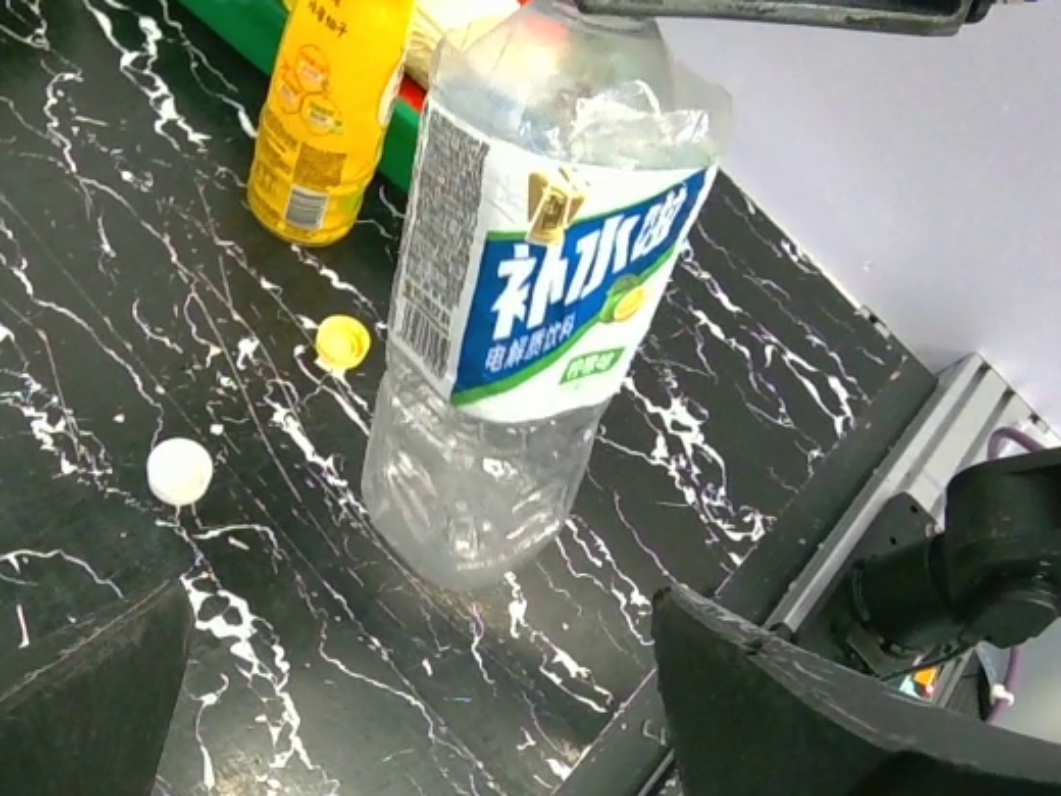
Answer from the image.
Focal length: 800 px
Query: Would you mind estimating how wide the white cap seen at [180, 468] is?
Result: roughly 3.0 cm
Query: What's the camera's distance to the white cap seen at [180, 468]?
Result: roughly 39.4 cm
